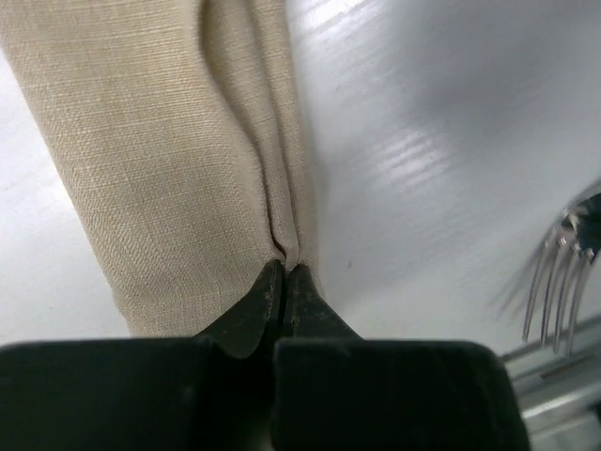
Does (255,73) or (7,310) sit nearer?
(255,73)

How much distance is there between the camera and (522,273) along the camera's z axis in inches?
6.16

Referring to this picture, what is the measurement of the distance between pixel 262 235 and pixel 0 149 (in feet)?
0.35

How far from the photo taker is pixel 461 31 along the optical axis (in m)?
0.12

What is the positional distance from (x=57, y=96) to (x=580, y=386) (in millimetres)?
256

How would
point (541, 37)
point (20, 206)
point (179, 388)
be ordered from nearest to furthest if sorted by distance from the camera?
point (179, 388) < point (541, 37) < point (20, 206)

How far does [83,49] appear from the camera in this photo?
0.392ft

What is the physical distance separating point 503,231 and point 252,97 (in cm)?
11.3

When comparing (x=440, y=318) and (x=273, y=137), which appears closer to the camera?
(x=273, y=137)

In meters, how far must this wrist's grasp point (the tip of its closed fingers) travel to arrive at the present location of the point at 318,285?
0.02

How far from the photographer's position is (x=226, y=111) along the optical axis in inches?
5.11

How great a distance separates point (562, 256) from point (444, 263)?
4.8cm

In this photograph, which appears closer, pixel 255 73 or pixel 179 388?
pixel 179 388

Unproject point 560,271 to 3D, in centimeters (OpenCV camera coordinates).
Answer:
(10.9, 1.7, 15.4)

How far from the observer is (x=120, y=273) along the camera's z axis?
14.6cm

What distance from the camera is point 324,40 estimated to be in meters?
0.13

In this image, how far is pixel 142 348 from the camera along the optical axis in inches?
1.31

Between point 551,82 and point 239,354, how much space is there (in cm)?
14.1

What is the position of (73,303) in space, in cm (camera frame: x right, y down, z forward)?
(-10.4, 3.3, 16.4)

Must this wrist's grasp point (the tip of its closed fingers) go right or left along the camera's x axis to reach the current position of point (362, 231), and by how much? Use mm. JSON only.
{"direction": "right", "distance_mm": 30}

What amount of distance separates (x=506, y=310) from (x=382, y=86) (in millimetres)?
112

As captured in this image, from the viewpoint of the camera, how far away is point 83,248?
0.507ft

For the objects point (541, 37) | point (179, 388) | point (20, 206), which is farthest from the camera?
point (20, 206)

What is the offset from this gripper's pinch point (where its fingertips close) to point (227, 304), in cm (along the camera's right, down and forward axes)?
(-2.6, 1.5, 0.6)

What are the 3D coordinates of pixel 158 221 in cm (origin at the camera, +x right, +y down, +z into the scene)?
(-5.6, -0.4, 14.1)

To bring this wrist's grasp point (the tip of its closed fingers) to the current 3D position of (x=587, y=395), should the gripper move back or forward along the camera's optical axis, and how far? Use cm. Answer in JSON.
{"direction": "forward", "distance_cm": 3.0}

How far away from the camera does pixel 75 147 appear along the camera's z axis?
5.10 inches
